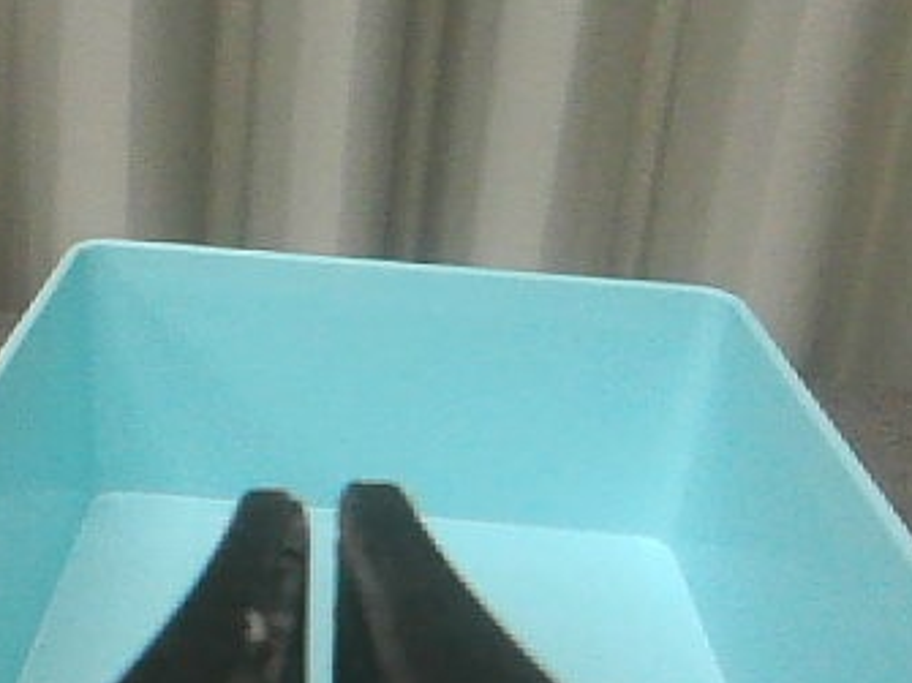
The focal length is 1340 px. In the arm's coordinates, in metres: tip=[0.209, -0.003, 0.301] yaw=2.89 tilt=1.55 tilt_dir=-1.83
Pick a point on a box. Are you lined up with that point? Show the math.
Box: at (611, 450)
Where the gripper would land if lowered straight down: below the picture
Gap right in the picture ≈ 0.136 m
Gap up in the picture ≈ 0.339 m
Picture right, in the arm's axes = (cos(yaw), sin(yaw)) = (cos(2.89), sin(2.89)) = (-0.969, 0.249)
Picture up, in the arm's axes = (-sin(yaw), cos(yaw)) = (-0.249, -0.969)
Move = gap right * picture right + gap up * picture up = 0.136 * (-0.969, 0.249) + 0.339 * (-0.249, -0.969) = (-0.216, -0.295) m
Target = tip + move = (0.209, -0.003) + (-0.216, -0.295) = (-0.007, -0.298) m
Length of the move = sqrt((-0.216)^2 + (-0.295)^2) = 0.366 m
Lined up (within 0.02 m)? 0.366 >= 0.02, so no
